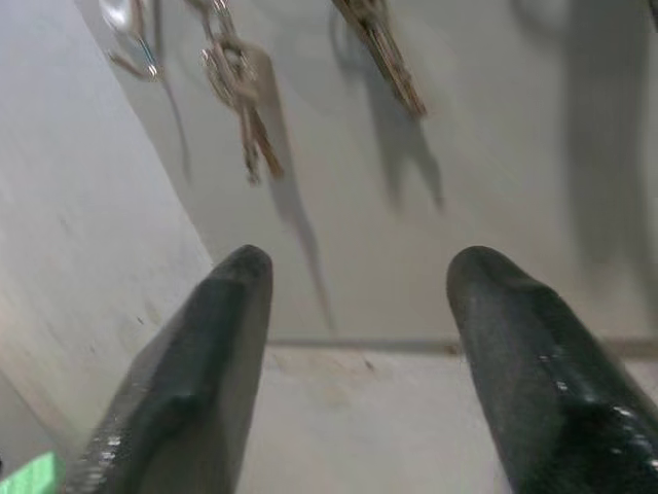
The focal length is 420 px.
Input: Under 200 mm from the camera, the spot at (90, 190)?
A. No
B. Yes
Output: A
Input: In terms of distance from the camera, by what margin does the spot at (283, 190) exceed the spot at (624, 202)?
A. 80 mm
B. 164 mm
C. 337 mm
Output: A
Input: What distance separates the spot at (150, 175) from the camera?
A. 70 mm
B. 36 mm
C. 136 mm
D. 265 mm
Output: D
